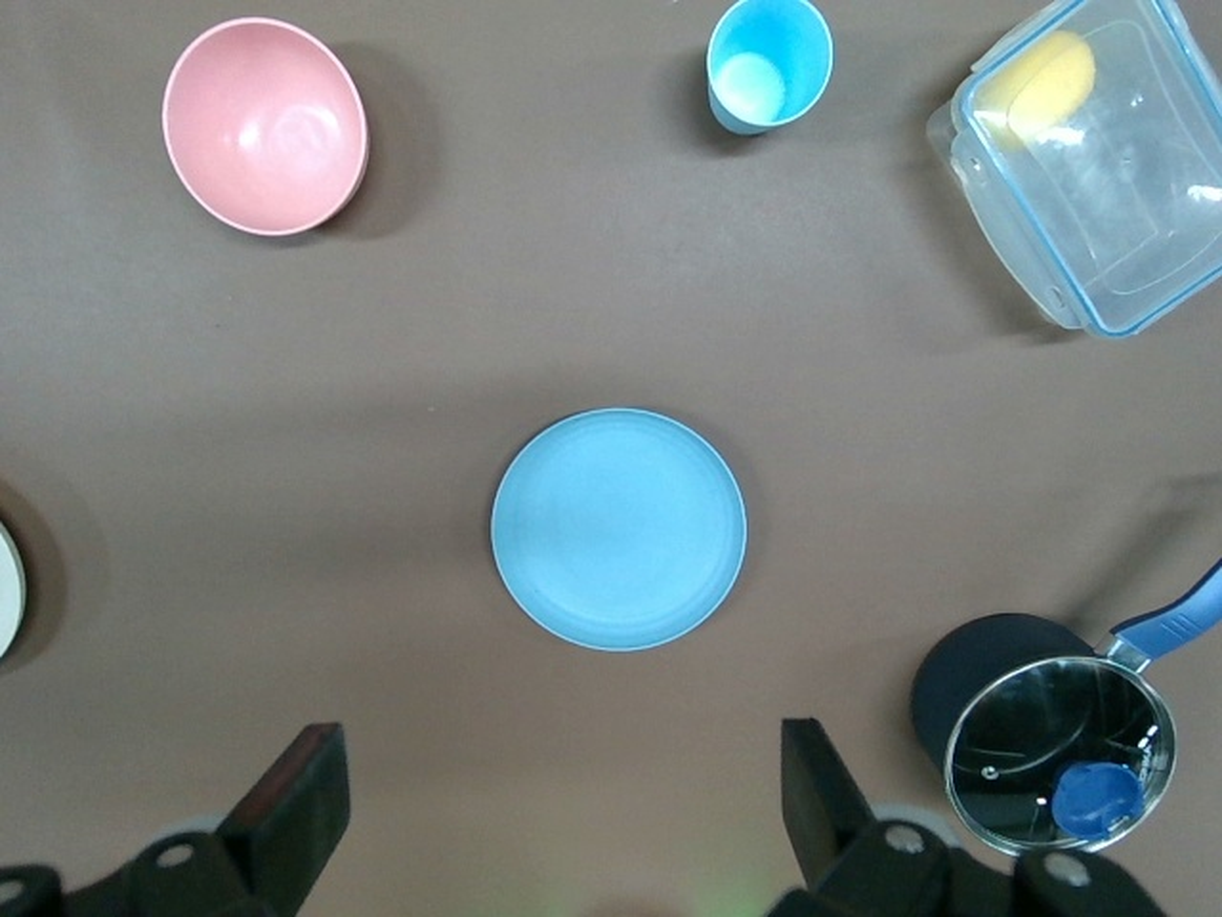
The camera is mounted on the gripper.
### Suppose the lens faces south horizontally: is the pink plate seen at (x=264, y=128) more to the west or east of the image centre?
east

### The pink plate seen at (x=264, y=128) should sit in the middle of the final image. Adding canvas is not allowed, only trimming: which side, right or left?
right

